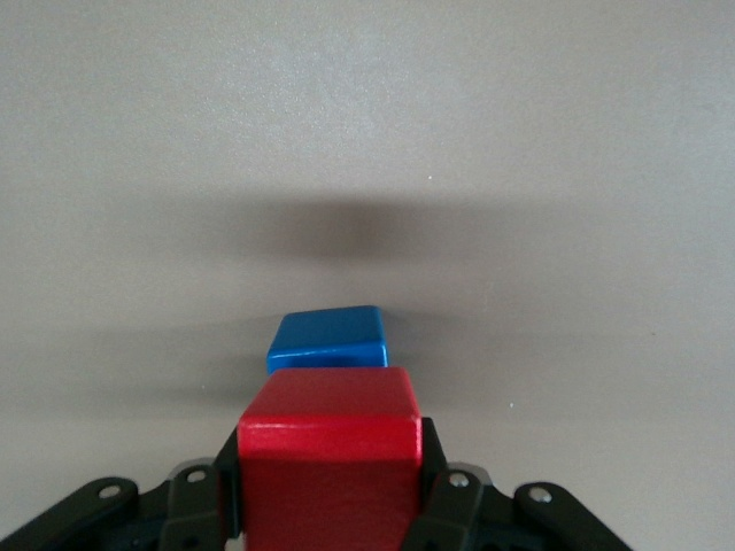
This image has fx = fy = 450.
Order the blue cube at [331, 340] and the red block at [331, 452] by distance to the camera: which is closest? red block
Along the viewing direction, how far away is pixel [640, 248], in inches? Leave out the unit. 8.9
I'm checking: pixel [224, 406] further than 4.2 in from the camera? Yes.
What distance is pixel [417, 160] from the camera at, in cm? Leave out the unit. 21.0
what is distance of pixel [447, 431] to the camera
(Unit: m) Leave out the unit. 0.249
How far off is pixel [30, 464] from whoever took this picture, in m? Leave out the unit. 0.243
